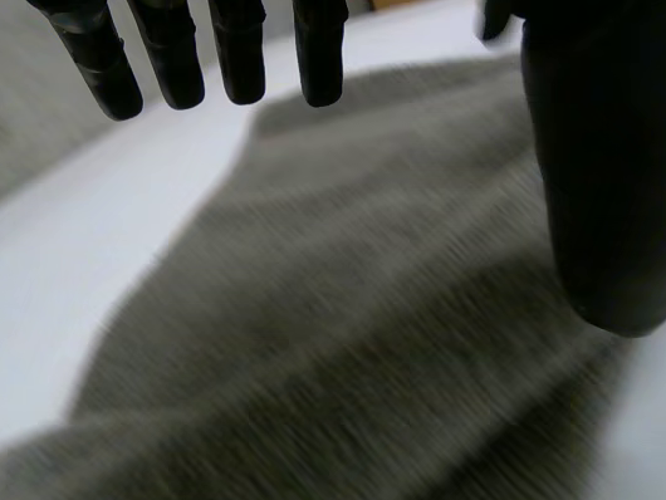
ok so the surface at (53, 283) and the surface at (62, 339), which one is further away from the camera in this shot the surface at (53, 283)
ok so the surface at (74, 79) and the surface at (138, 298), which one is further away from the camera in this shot the surface at (74, 79)
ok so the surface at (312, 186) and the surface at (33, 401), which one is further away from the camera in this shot the surface at (312, 186)
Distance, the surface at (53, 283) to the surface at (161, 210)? roughly 8.9 centimeters
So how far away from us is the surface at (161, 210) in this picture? roughly 36.9 centimeters
